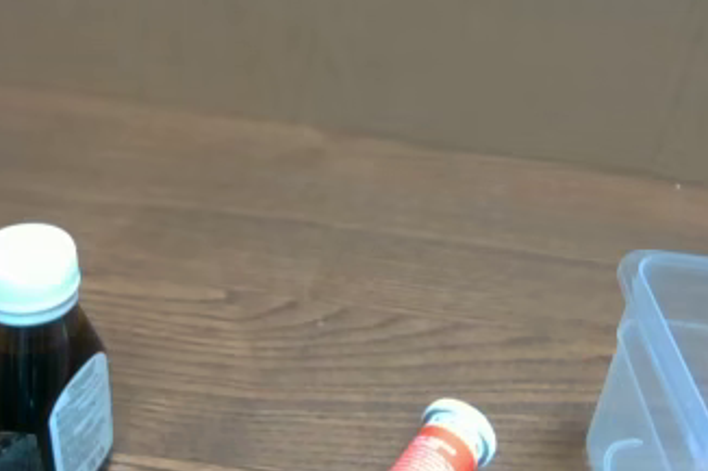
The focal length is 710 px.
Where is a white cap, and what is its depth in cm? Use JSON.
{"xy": [22, 259], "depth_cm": 21.4}
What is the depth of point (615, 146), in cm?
61.2
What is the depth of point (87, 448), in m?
0.260
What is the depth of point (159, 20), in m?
0.578
